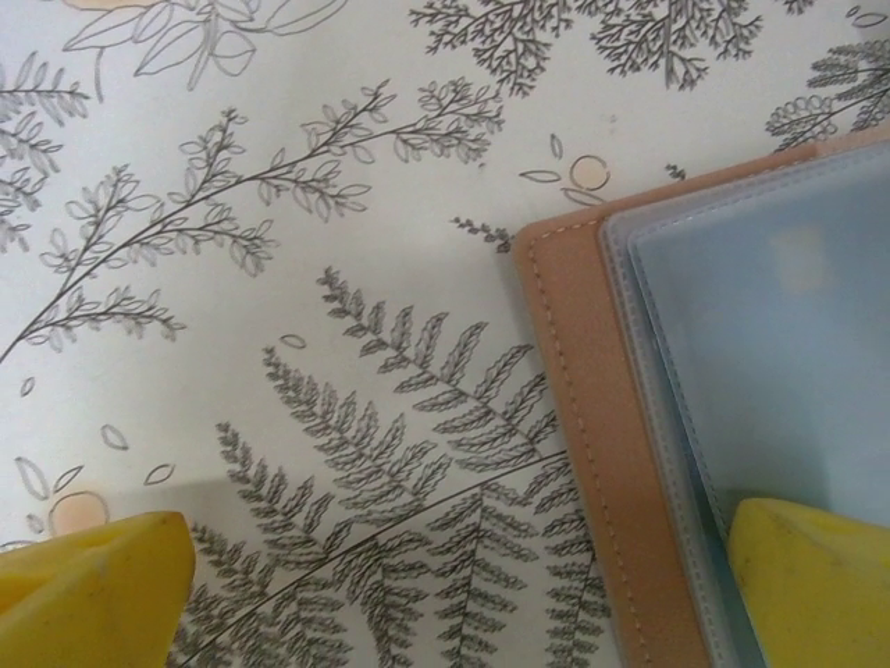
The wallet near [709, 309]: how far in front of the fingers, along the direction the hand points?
approx. 2.2 centimeters
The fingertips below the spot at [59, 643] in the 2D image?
no
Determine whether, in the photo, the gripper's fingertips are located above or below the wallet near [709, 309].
below
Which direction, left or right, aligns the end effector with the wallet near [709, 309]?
right
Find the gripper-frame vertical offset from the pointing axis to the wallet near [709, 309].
3.3 centimeters up
